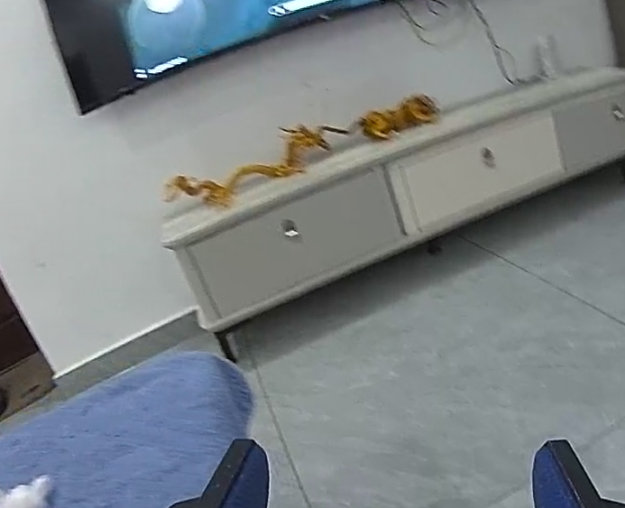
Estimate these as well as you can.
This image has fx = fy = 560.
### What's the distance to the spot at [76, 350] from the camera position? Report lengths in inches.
70.8

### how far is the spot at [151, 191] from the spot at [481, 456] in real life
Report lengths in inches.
49.4

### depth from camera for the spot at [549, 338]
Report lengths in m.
1.174

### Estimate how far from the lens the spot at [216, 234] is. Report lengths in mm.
1483

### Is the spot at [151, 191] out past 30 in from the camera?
yes

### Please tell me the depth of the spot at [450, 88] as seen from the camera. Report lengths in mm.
1836

